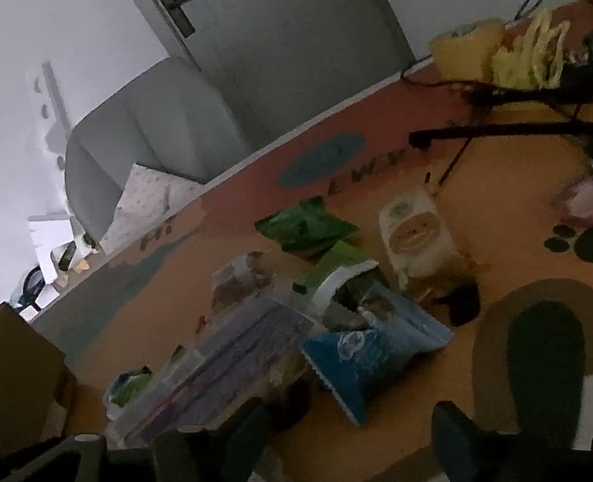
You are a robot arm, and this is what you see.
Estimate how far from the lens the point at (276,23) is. 1.761 metres.
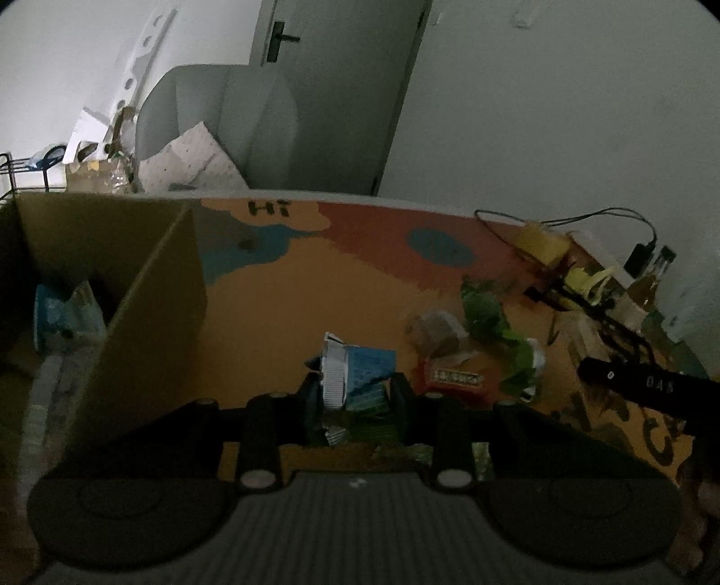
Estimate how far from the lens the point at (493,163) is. 1.045 metres.
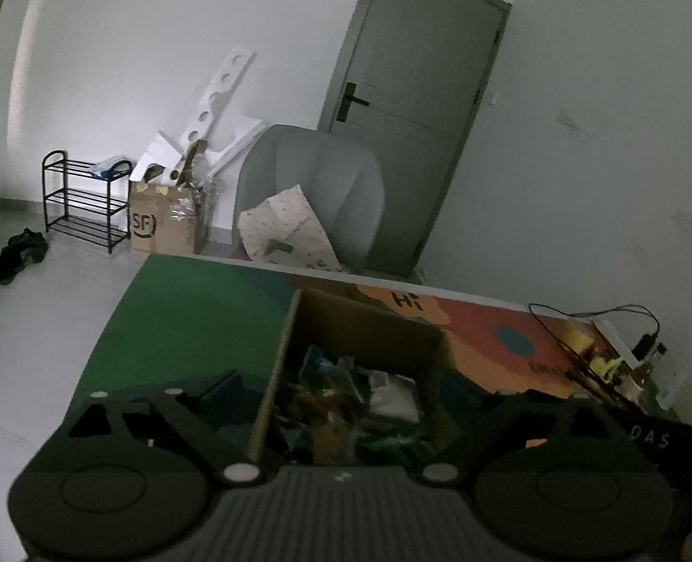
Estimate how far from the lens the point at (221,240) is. 1.897 metres.
